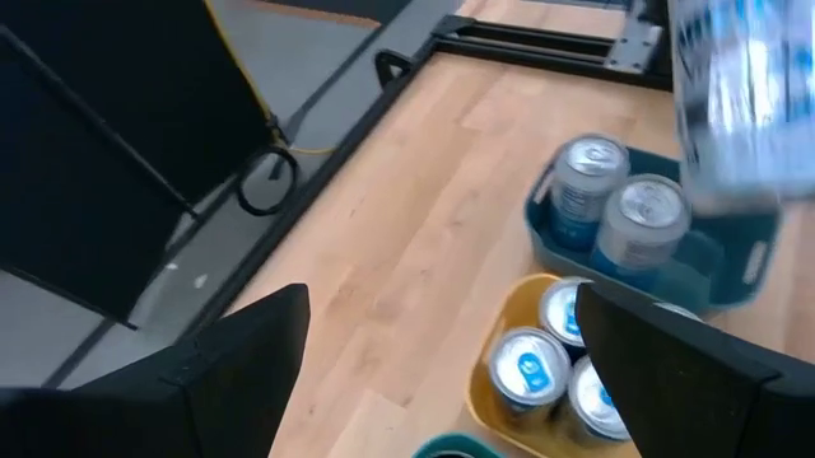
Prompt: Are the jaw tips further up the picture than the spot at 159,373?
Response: Yes

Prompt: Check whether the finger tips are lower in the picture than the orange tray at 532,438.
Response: No

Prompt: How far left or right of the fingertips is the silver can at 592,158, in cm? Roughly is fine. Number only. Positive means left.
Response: -16

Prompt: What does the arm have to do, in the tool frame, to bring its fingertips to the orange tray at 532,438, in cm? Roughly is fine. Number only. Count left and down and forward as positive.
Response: -10, 24, 18

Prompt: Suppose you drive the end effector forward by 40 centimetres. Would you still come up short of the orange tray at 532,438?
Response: No

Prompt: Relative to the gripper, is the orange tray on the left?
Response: No

